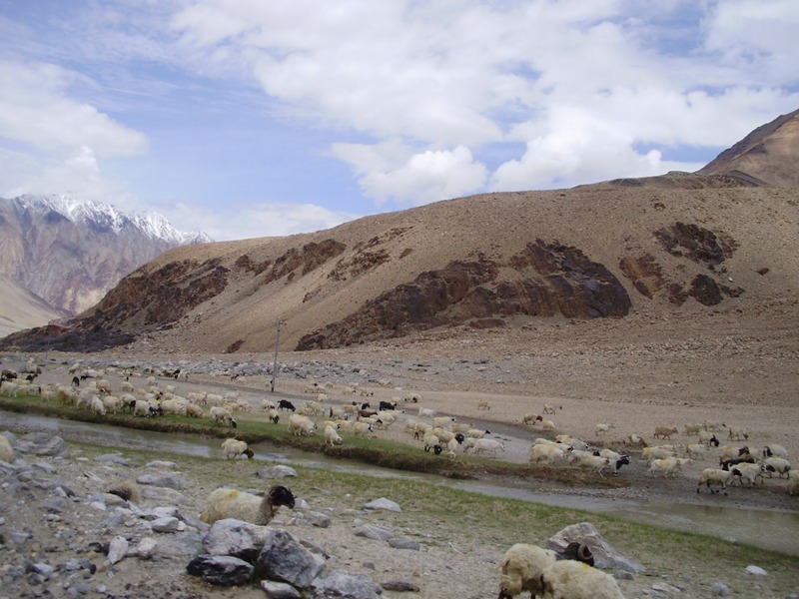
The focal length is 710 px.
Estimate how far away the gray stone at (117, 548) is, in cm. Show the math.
Edges: (116, 535), (116, 563)
True span ≈ 31.6 cm
Apparent span = 563 − 535 = 28 px
Distance = focal length × true span / apparent span = 710 × 31.6 / 28 = 801.3 cm
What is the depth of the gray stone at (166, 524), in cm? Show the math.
Edges: (150, 525), (179, 525)
True span ≈ 36.8 cm
Apparent span = 179 − 150 = 29 px
Distance = focal length × true span / apparent span = 710 × 36.8 / 29 = 901.0 cm
